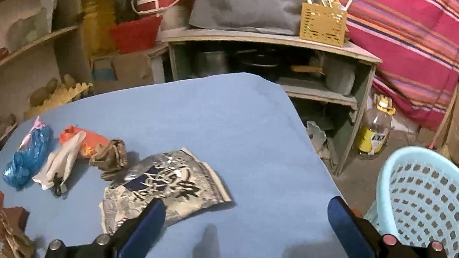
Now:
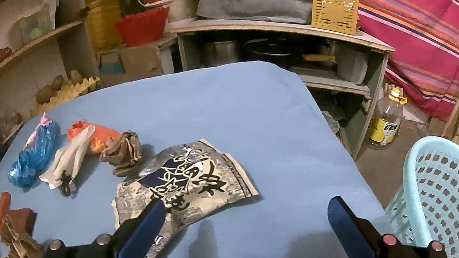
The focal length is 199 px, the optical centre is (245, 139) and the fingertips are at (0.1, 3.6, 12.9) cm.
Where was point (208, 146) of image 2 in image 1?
[187, 154]
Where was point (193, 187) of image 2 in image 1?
[171, 192]
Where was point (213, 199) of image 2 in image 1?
[189, 203]
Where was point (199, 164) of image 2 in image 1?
[177, 171]
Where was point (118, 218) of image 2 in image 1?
[104, 218]
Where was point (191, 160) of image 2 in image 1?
[171, 168]
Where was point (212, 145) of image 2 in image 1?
[191, 154]
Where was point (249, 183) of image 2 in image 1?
[222, 190]
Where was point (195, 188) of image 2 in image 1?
[173, 193]
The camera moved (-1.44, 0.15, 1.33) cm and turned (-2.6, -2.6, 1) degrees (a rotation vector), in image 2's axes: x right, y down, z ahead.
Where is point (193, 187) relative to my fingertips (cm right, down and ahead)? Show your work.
Match in image 1: (171, 192)
Lens distortion: too large to triangulate
Depth ≈ 14.2 cm
Right of the camera ≈ -3.9 cm
Down from the camera ≈ 3.6 cm
From the fingertips = (right, down, depth) - fingertips = (-3.9, 3.6, 14.2) - (0.1, 3.6, 12.9) = (-4.0, 0.0, 1.3) cm
Between the fingers? maybe
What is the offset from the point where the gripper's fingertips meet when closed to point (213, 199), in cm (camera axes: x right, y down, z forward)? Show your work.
Match in image 1: (189, 203)
Lens distortion: too large to triangulate
Depth ≈ 14.5 cm
Right of the camera ≈ -2.5 cm
Down from the camera ≈ 4.5 cm
From the fingertips = (right, down, depth) - fingertips = (-2.5, 4.5, 14.5) - (0.1, 3.6, 12.9) = (-2.6, 0.9, 1.6) cm
Between the fingers? maybe
